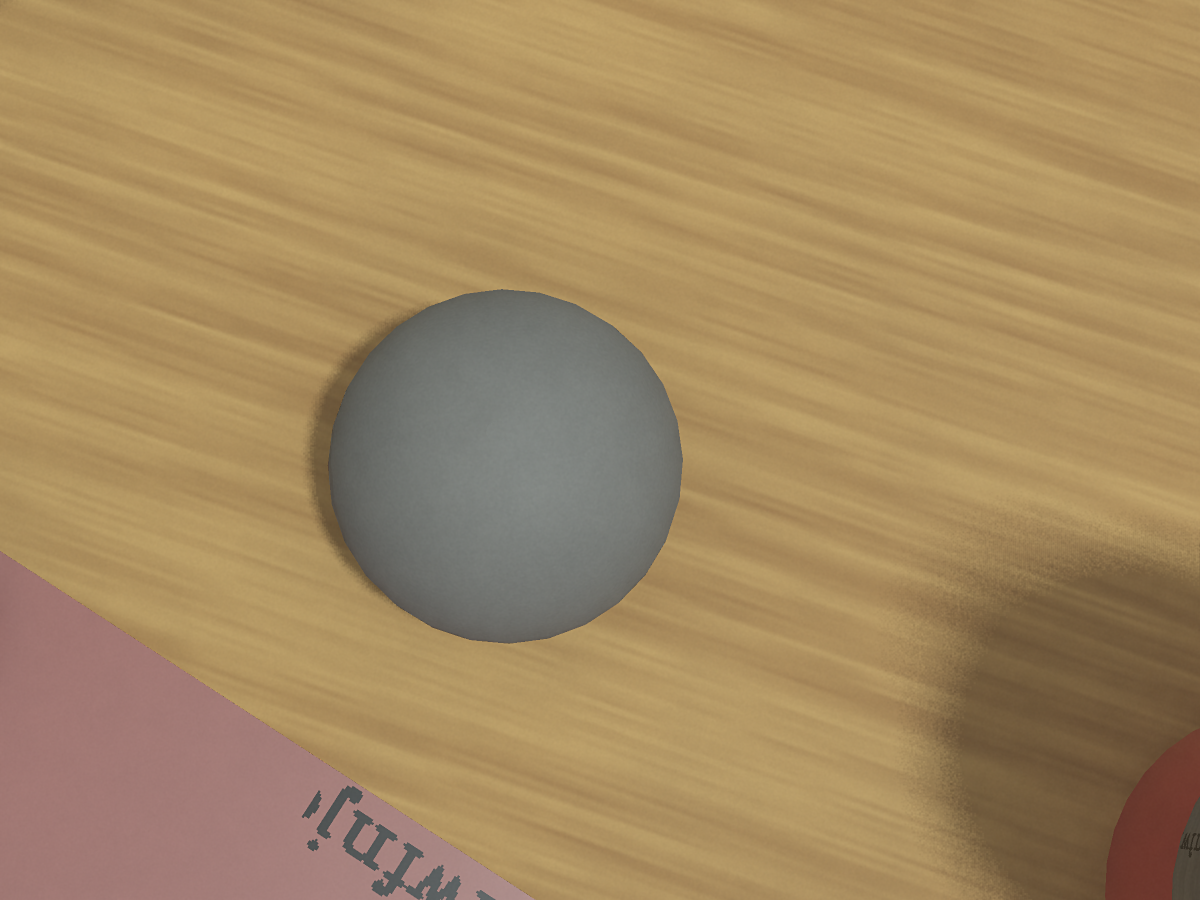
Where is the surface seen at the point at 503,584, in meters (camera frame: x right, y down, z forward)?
(-0.017, 0.023, 0.295)

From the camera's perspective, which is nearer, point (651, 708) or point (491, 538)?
point (491, 538)

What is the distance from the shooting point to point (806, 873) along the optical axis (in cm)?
34.0

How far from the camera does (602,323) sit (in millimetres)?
312

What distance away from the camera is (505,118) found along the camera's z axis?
36.9 cm

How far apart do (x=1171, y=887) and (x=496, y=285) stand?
0.585 feet

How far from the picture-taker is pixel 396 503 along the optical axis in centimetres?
29.3

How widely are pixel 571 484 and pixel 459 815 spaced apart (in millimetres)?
88

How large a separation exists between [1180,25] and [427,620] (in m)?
0.21

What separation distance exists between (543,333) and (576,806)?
0.10 metres

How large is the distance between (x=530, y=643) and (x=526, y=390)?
0.08 m

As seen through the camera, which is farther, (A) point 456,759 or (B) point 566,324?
(A) point 456,759

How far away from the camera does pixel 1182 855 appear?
0.30 metres

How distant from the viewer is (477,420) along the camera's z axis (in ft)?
0.95

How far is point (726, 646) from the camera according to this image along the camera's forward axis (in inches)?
13.70

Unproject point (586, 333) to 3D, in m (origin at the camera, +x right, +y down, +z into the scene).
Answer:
(-0.002, -0.021, 0.304)

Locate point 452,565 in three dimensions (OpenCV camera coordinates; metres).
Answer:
(-0.026, 0.020, 0.293)

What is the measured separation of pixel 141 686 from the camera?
346mm

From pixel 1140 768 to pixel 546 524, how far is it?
0.14 meters

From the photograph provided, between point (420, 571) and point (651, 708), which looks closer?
point (420, 571)

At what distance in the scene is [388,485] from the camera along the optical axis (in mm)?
294
